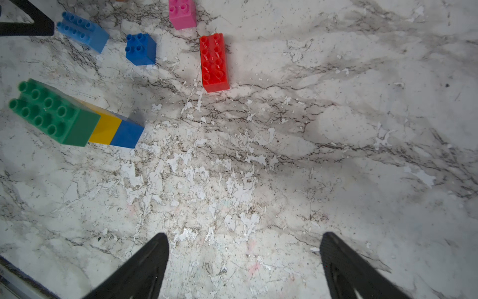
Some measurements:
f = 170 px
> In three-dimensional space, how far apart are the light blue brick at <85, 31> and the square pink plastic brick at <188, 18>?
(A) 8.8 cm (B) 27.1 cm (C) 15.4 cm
C
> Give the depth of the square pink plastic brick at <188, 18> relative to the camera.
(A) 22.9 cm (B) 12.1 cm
A
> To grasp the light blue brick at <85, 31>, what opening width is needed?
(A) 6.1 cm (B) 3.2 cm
B
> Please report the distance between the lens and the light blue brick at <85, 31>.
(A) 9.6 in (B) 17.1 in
A
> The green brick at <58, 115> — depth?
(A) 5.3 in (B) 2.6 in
A
